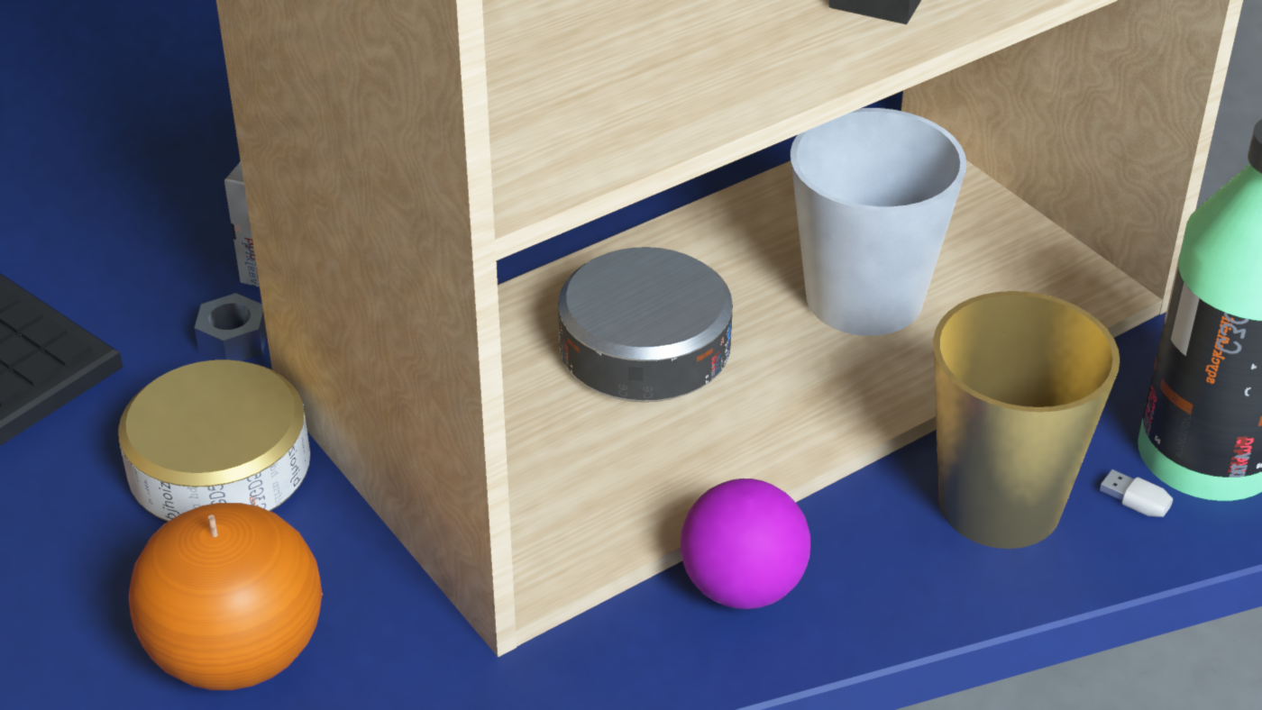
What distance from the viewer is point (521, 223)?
0.750 m

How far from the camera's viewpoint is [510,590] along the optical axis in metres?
0.863

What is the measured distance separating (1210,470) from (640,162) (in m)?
0.336

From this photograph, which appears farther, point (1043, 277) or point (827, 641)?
point (1043, 277)

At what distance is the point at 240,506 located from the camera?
2.813 ft

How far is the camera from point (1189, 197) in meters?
1.010

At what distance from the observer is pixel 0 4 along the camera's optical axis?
1283 millimetres

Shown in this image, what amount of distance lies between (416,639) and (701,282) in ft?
0.767

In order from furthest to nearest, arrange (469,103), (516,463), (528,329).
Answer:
1. (528,329)
2. (516,463)
3. (469,103)

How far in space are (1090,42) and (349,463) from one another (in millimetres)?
420

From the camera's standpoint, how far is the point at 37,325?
1024 millimetres

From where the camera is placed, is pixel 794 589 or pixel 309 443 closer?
pixel 794 589

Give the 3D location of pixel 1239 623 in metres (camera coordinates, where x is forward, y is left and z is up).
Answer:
(1.862, -0.551, -0.244)

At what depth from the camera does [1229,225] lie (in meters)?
0.877

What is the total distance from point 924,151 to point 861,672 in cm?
28.3

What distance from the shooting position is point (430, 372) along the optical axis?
2.692 feet

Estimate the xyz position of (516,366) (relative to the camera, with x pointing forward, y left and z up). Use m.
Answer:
(1.012, 0.057, -0.006)
